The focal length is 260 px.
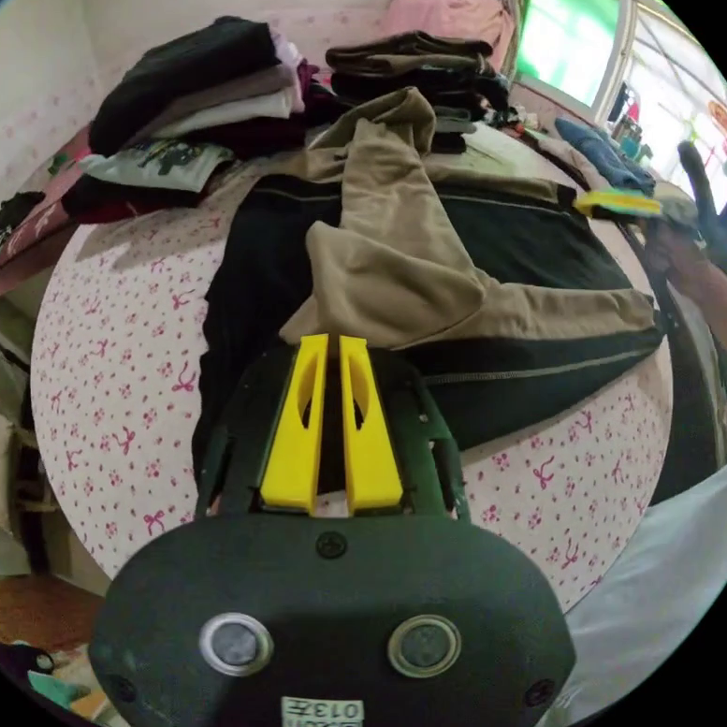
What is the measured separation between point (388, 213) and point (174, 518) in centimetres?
41.9

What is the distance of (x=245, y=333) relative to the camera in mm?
235

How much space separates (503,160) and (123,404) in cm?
89.6

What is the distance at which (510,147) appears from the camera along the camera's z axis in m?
0.562

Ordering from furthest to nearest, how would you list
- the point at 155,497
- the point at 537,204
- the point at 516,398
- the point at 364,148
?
the point at 537,204, the point at 364,148, the point at 516,398, the point at 155,497

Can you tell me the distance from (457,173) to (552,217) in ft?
0.706

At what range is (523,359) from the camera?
10.31 inches

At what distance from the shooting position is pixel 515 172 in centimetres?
47.9

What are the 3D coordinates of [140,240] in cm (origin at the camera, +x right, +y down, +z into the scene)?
(-35.7, -19.3, 29.6)

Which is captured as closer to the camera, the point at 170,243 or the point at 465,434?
the point at 465,434

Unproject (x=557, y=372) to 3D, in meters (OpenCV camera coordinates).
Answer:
(0.227, 0.015, 0.264)

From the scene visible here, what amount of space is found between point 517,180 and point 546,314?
322 millimetres

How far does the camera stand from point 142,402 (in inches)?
8.31

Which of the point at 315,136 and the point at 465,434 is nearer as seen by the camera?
the point at 465,434

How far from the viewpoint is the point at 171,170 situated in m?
0.254

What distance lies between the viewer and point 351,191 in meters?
0.326

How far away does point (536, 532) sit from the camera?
20.2 cm

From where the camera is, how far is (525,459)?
0.757 ft

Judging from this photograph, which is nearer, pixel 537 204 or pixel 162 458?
pixel 162 458

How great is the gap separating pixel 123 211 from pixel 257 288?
362mm

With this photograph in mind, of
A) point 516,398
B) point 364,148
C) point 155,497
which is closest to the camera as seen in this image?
point 155,497

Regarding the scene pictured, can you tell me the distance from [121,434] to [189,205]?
34.5 cm

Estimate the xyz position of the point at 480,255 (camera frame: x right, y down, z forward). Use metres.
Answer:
(0.161, -0.141, 0.320)
